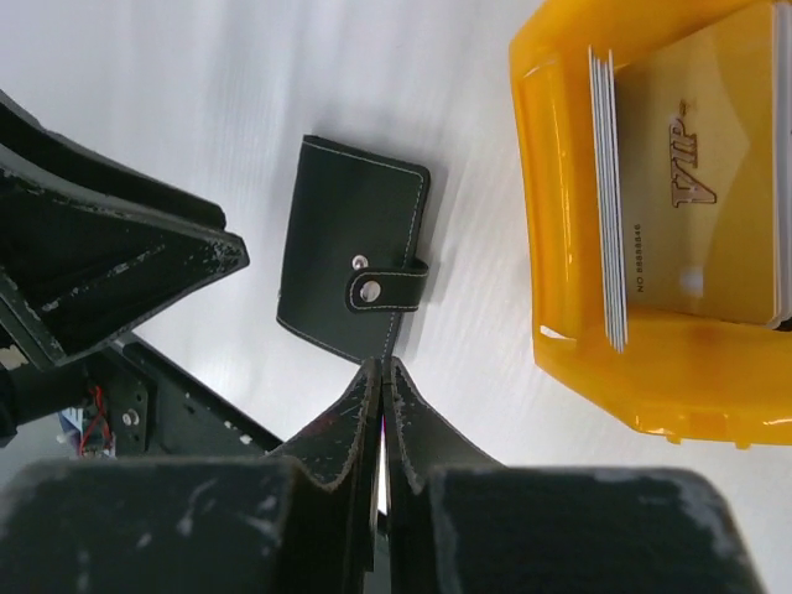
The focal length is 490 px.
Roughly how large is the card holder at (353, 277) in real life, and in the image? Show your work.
Physical size ≈ 10.4 cm
Endpoints: (341, 355), (373, 154)
Size in pixels = sqrt((373 - 341)^2 + (355 - 154)^2) = 204 px
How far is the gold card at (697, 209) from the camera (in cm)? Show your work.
Physical size ≈ 8.6 cm
Endpoints: (694, 34), (699, 314)
Size in pixels = sqrt((699 - 694)^2 + (314 - 34)^2) = 280 px
Distance from the camera = focal length * physical size / size in pixels = 490 * 8.6 / 280 = 15.1 cm
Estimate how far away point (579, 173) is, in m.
0.155
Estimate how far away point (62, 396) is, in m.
0.394
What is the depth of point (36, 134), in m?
0.191
